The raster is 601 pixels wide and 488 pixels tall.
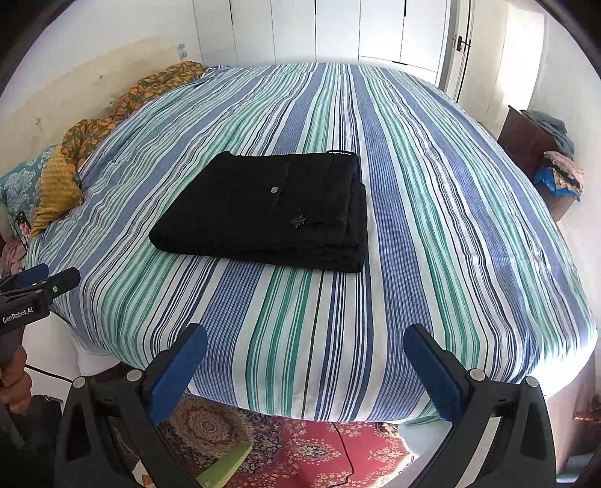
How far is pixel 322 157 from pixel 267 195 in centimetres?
11.1

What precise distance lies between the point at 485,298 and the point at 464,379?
0.253 meters

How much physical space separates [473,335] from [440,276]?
0.300ft

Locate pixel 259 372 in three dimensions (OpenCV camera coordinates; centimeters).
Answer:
(-4.3, 11.3, 20.3)

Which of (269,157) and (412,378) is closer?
(412,378)

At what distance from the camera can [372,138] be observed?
1.565 feet

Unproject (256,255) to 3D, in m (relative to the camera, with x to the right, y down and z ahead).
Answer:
(-0.058, -0.003, 0.281)

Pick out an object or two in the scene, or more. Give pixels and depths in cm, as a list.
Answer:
- patterned red rug [300,450]: 50.1 cm

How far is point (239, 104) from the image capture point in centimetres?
68.1

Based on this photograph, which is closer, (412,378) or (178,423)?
(412,378)

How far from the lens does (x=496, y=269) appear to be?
0.864 ft

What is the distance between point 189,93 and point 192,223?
1.058m

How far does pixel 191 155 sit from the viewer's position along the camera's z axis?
1.581ft

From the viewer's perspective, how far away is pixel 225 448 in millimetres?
490

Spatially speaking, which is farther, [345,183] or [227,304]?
[345,183]

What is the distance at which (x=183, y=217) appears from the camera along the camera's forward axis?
303mm

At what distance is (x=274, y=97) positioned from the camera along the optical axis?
701 millimetres

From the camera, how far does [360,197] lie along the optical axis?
321 millimetres
